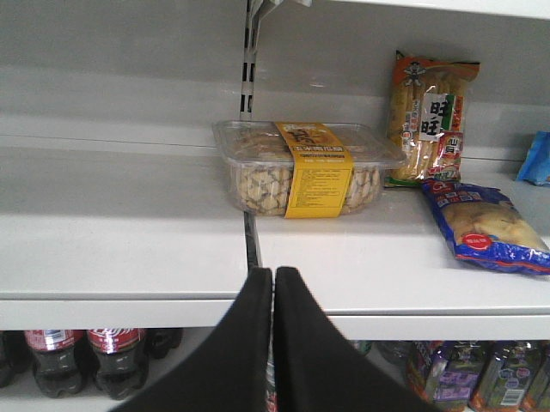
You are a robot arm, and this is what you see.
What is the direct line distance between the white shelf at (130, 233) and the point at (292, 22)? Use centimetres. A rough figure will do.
I get 39cm.
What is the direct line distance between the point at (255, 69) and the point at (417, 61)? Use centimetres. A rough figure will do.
I get 25cm.
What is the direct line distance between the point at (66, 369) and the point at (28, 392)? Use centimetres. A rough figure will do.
I get 6cm.
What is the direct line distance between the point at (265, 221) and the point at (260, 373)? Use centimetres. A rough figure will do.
I get 47cm.
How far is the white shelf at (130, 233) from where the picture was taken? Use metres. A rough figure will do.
0.49m.
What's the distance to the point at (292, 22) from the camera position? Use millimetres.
642mm, roughly.
